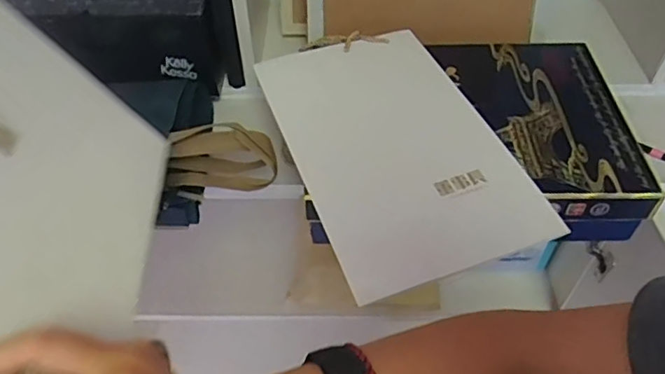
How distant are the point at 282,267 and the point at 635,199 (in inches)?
24.28

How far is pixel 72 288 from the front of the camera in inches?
13.58

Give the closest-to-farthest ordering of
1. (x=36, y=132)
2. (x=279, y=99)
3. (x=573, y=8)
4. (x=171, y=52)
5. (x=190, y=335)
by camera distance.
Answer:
(x=36, y=132) → (x=279, y=99) → (x=171, y=52) → (x=573, y=8) → (x=190, y=335)

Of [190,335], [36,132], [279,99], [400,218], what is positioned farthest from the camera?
[190,335]

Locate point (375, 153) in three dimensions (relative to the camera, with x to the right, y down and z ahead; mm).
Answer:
(46, -36, 580)

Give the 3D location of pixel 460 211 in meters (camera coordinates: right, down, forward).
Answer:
(0.129, 0.024, 0.546)

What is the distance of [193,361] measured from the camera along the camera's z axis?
1.002 metres

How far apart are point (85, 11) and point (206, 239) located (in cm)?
45.3

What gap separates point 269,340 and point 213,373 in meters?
0.118

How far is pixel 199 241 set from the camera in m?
0.985

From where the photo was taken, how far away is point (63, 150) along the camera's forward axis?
0.370 metres

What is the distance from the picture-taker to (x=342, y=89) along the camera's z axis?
0.652 m

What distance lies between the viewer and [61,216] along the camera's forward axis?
35.7cm

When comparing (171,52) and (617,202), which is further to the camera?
(171,52)

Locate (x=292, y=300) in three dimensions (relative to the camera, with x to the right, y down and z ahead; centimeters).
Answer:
(-7.6, 21.3, 101.5)

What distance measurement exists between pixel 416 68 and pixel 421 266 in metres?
0.287

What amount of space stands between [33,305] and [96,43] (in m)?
0.464

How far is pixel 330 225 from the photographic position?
531 millimetres

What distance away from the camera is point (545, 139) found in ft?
1.996

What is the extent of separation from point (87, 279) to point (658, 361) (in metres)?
0.332

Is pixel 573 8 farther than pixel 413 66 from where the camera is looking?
Yes

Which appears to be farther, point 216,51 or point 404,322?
point 404,322

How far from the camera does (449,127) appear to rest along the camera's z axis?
2.001 ft
